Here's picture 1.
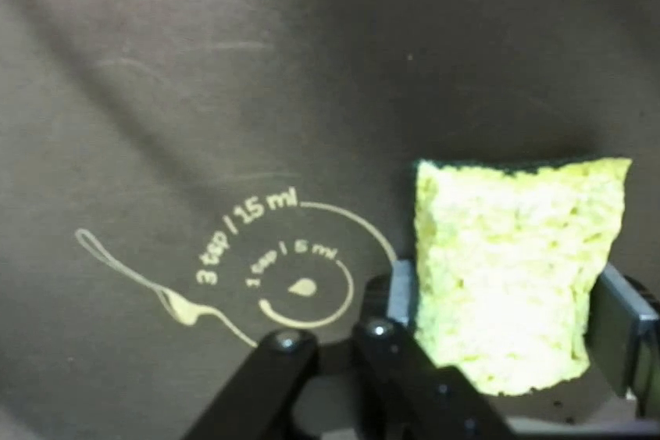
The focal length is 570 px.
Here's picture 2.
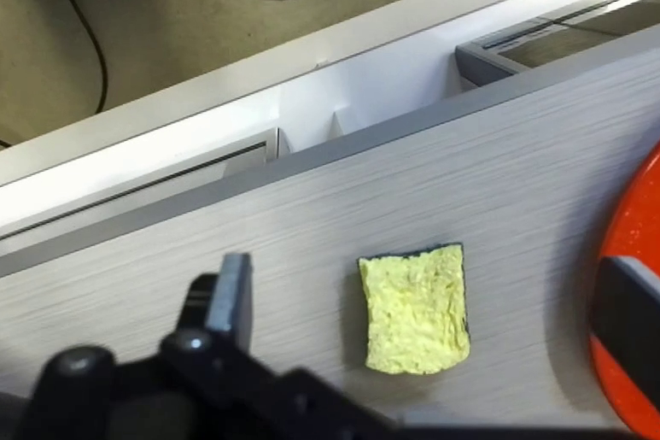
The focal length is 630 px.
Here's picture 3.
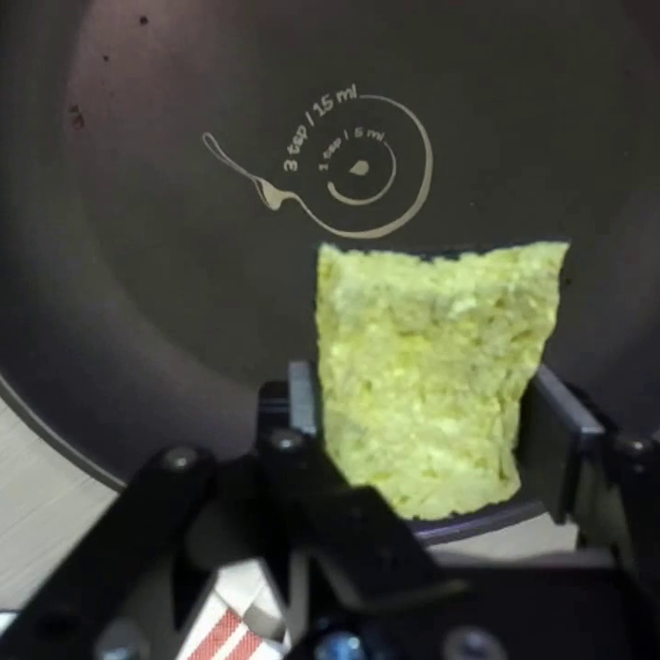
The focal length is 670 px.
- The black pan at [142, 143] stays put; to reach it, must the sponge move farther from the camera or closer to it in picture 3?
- farther
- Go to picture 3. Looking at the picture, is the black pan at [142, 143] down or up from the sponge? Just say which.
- up
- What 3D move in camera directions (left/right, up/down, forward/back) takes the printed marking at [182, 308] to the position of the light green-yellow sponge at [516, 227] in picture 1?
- right 9.2 cm / up 2.4 cm / back 3.4 cm
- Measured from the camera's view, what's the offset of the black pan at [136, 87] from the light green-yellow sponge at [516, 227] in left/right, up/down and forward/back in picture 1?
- left 9.1 cm / up 3.4 cm / forward 0.1 cm
